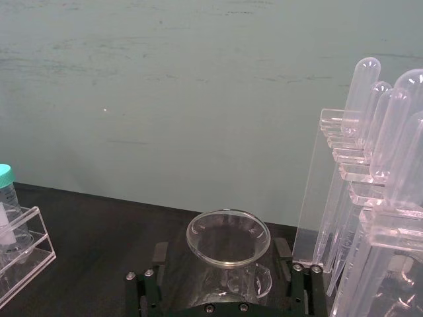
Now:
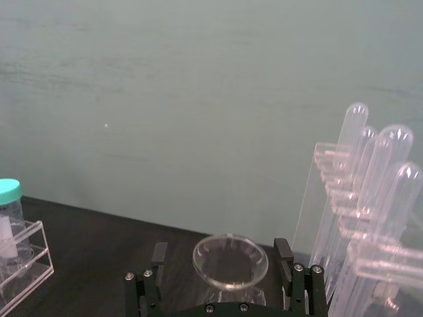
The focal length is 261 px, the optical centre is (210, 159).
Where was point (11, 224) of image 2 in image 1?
[6, 211]
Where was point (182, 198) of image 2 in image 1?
[186, 181]
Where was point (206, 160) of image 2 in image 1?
[208, 141]
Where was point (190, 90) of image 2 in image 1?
[188, 69]
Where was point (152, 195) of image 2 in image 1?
[155, 179]
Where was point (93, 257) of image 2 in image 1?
[95, 242]
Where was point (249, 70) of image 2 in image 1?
[249, 43]
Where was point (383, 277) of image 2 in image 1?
[401, 246]
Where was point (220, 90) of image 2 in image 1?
[219, 66]
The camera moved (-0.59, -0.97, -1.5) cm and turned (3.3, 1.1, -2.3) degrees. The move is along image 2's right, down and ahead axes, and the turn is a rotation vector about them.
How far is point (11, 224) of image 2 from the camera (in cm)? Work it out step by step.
Same point in image 1: (6, 211)
Lens distortion: small
Without the rotation = (6, 211) rotated by (-3.3, -1.1, 2.3) degrees = (-7, 219)
Shift in x = -7 - 11 = -18 px
Pixels from centre = -7 - 210 = -217 px
Depth = (focal length * move right - pixels from centre * move ahead) / shift = (261 * (-0.59) - (-217) * (-1.5)) / (-18) = (-153.99 - 325.5) / (-18) = -479.49 / (-18) = 26.6 cm
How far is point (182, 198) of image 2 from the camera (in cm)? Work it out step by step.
Same point in image 1: (186, 181)
Lens distortion: small
Without the rotation = (186, 181) rotated by (-3.3, -1.1, 2.3) degrees = (180, 195)
Shift in y = 195 - 198 = -3 px, too small to triangulate
Estimated depth ~ 73.1 cm
